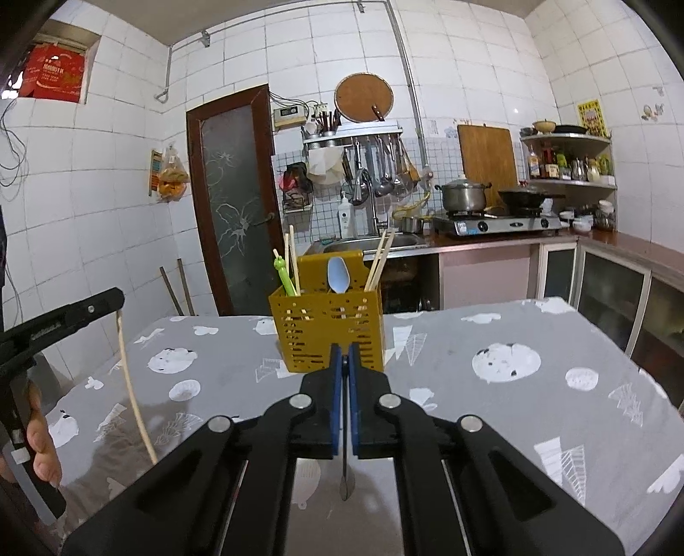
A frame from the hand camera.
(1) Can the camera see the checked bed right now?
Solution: no
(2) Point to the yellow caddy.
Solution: [327, 329]
